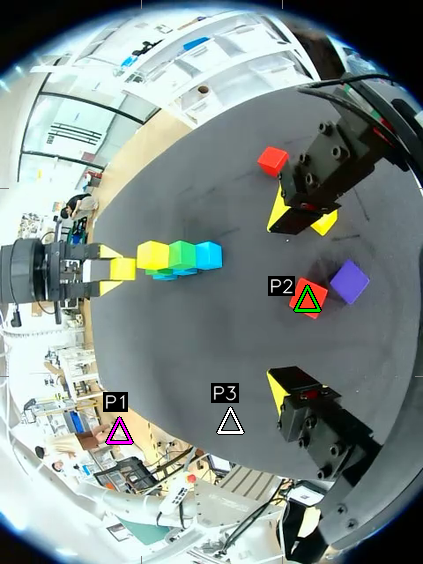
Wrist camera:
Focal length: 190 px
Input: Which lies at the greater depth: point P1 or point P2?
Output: Point P1
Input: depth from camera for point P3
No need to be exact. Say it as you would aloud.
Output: Two hundred thirty-eight millimetres
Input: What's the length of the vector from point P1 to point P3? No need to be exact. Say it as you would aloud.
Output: Three thousand two hundred sixty-three millimetres
